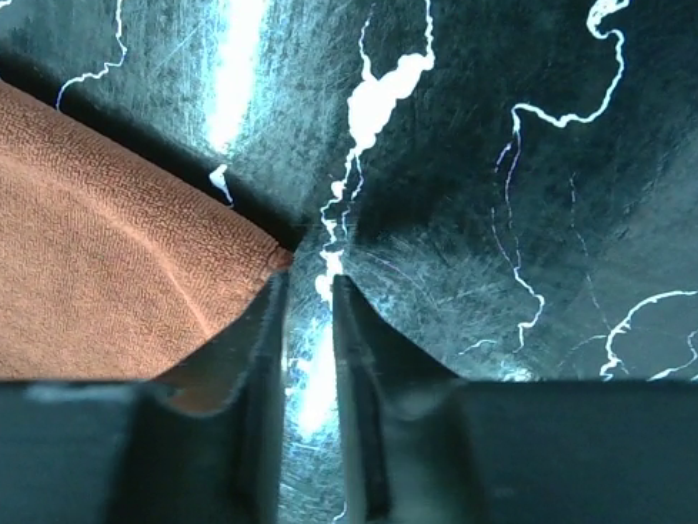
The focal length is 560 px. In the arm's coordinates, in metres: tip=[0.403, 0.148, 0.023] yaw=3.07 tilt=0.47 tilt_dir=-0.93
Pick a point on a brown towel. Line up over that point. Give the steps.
Brown towel: pixel (26, 249)
Going straight down, the gripper lands at: (325, 256)
Gap right in the picture ≈ -0.108 m
Gap up in the picture ≈ -0.016 m
Picture right, in the arm's axes = (cos(yaw), sin(yaw)) = (cos(3.07), sin(3.07)) = (-0.997, 0.072)
Picture up, in the arm's axes = (-sin(yaw), cos(yaw)) = (-0.072, -0.997)
Move = gap right × picture right + gap up × picture up = -0.108 × (-0.997, 0.072) + (-0.016) × (-0.072, -0.997) = (0.109, 0.008) m
New position = tip + move = (0.403, 0.148) + (0.109, 0.008) = (0.512, 0.156) m
Length of the move = √(0.109² + 0.008²) = 0.109 m
Lined up before moving (within 0.02 m)? 0.109 ≥ 0.02, so no
